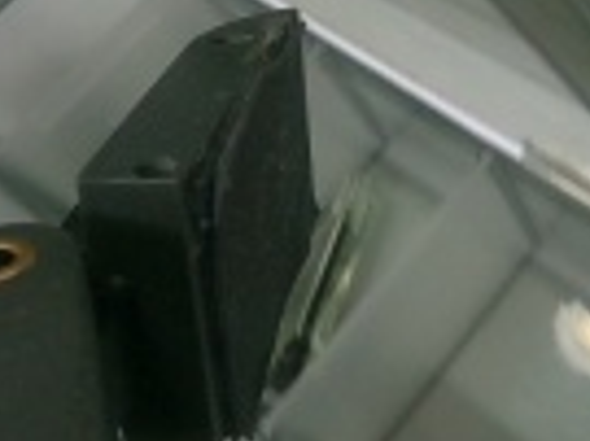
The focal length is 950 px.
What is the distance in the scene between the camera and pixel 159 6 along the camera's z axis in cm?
23.1

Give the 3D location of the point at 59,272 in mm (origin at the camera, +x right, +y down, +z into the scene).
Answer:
(-17, 4, 76)

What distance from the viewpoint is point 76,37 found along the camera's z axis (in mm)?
275

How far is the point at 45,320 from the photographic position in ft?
0.23

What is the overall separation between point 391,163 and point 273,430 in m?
0.08

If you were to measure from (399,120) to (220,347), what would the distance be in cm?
15.5

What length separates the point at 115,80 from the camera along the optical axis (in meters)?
0.23

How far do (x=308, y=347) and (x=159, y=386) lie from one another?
13.5 cm

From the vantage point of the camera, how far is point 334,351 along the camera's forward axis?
6.78 inches

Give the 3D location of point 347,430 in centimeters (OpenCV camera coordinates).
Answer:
(1.1, 4.0, 18.9)

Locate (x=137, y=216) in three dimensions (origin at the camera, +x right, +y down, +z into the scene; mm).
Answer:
(-11, -1, 76)

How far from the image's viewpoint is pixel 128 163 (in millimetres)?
77

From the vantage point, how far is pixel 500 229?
0.19 m

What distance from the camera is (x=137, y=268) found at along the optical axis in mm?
77

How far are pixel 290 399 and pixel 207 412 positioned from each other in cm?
9.0

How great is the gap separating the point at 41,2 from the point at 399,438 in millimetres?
149

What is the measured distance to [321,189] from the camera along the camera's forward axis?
228 millimetres

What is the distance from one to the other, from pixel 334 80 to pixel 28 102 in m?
0.10
